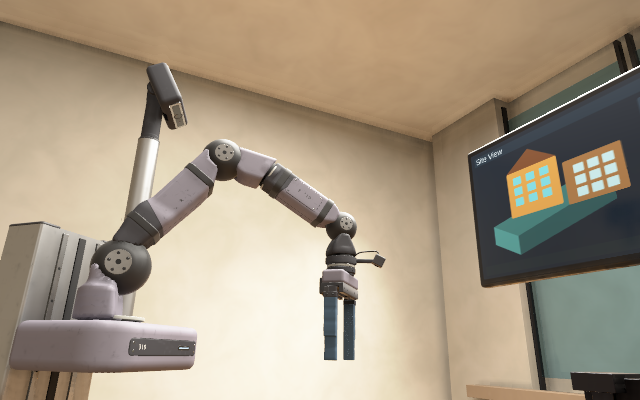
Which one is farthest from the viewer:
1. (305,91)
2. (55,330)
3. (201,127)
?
(305,91)

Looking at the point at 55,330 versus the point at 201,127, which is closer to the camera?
the point at 55,330

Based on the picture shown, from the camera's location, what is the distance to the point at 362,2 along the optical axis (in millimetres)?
2593

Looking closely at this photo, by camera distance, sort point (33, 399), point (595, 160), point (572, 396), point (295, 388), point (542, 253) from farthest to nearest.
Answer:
point (295, 388)
point (572, 396)
point (542, 253)
point (595, 160)
point (33, 399)

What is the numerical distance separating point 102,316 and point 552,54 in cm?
324.0

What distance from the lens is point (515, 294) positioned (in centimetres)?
302.3

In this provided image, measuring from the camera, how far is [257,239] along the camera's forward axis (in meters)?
3.152

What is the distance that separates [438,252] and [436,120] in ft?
3.871

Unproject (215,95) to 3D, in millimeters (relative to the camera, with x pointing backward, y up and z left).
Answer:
(-3340, 803, 803)

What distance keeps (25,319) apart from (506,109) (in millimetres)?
3559

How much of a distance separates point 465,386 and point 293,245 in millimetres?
1681

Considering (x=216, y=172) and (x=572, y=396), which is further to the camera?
(x=572, y=396)

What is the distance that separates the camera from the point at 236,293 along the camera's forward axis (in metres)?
2.969

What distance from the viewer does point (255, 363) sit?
9.481 feet

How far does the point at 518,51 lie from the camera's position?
2.982 metres

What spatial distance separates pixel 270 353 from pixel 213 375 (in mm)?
400

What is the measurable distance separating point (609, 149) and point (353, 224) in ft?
2.290

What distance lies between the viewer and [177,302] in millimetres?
2782

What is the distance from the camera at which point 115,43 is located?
2.981 metres

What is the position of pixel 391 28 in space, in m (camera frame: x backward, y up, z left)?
(-2.795, 1.103, -0.460)

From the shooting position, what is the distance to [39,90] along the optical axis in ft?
9.118

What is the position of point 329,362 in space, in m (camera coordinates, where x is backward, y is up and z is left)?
(-3.126, -1.169, -0.068)

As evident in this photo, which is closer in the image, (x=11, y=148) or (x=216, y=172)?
(x=216, y=172)
